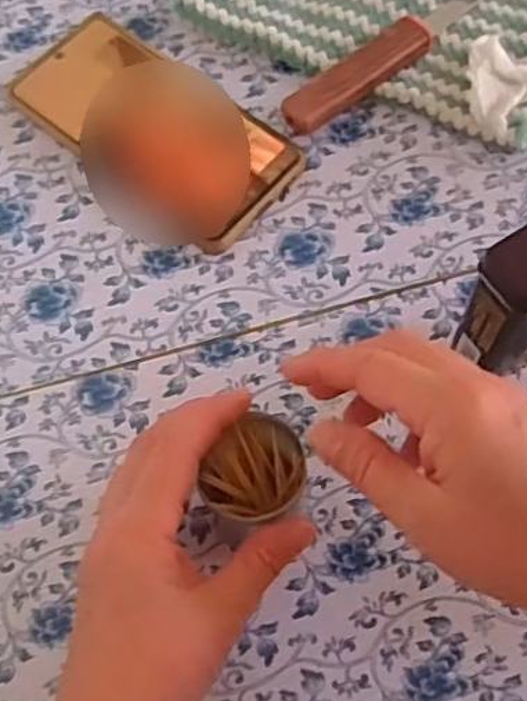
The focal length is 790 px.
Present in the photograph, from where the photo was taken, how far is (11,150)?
1.506 ft

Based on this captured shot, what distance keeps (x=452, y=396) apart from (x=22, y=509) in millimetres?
219

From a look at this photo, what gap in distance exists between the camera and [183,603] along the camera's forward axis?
26.5 centimetres

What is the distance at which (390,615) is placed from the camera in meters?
0.34

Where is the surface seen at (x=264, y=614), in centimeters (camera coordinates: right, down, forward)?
(0.1, 11.6, 34.2)

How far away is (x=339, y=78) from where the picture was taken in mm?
441

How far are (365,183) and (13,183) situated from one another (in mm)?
196

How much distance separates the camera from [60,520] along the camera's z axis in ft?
1.20

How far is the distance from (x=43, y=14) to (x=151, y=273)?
203 mm

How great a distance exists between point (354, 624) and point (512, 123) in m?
0.27

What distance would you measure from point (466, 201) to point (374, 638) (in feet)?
0.75

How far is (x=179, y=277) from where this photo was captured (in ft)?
1.36

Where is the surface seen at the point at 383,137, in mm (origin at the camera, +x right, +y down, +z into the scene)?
(67, -118, 448)

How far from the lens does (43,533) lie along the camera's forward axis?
362 millimetres

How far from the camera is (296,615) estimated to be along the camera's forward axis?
341mm

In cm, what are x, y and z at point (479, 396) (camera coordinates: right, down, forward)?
(6.7, 1.5, 24.4)

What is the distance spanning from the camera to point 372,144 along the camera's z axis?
1.466 ft

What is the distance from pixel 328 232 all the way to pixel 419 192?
5.5cm
